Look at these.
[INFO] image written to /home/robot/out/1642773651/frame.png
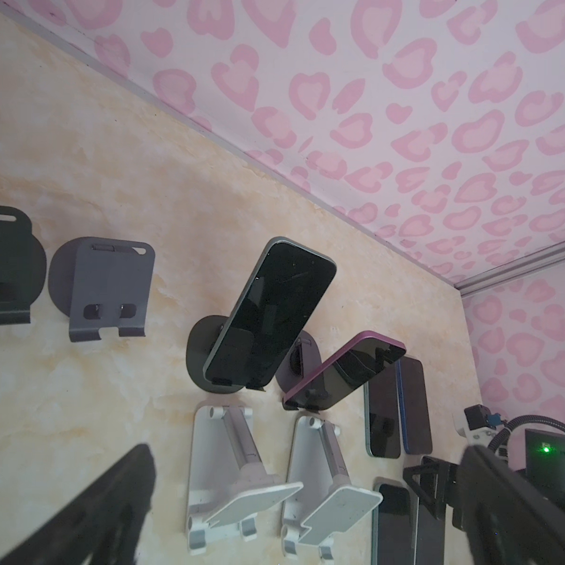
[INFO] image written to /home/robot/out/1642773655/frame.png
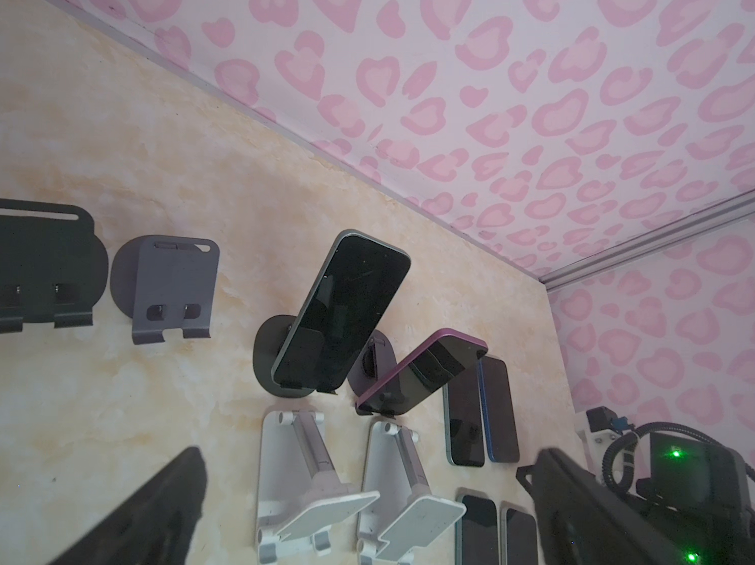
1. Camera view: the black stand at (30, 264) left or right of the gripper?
In this image, the black stand at (30, 264) sits on the gripper's left.
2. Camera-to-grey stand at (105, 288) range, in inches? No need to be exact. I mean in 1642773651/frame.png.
From the lens, the grey stand at (105, 288) is about 11 in away.
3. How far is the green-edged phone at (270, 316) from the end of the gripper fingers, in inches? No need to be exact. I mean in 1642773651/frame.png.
Distance from the fingertips to the green-edged phone at (270, 316): 8 in.
